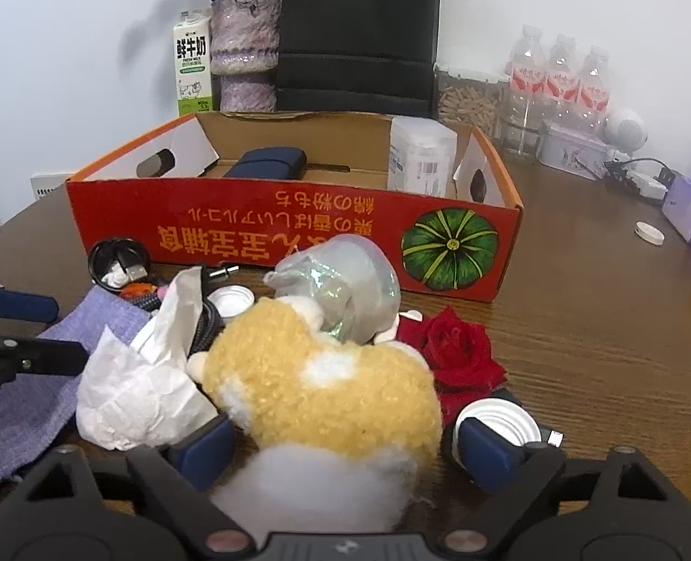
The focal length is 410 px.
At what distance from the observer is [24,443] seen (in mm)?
157

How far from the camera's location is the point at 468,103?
588 mm

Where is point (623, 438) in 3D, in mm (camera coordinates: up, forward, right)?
(-84, 176, 156)

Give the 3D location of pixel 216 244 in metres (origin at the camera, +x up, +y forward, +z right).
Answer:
(0.026, 0.273, -0.090)

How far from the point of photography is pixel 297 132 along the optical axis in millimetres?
449

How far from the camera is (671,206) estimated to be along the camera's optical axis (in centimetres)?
45.3

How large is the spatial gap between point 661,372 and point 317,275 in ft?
0.801

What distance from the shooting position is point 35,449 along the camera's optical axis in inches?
6.12

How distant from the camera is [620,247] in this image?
363 millimetres

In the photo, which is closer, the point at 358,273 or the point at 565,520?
the point at 565,520

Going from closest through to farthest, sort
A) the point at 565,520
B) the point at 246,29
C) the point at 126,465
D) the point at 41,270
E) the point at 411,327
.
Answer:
the point at 565,520
the point at 126,465
the point at 411,327
the point at 41,270
the point at 246,29

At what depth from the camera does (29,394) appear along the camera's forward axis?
0.592 ft

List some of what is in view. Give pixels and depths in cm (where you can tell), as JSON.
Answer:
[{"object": "red cardboard box", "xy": [260, 216], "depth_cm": 25.4}, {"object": "white lid", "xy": [500, 418]}, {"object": "black bag", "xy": [358, 25], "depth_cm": 56.2}]

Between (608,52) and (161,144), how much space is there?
73.5cm

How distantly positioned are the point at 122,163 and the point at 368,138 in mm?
260

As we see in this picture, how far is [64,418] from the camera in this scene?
0.168m

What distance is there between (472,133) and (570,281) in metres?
0.198

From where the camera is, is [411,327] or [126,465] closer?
[126,465]
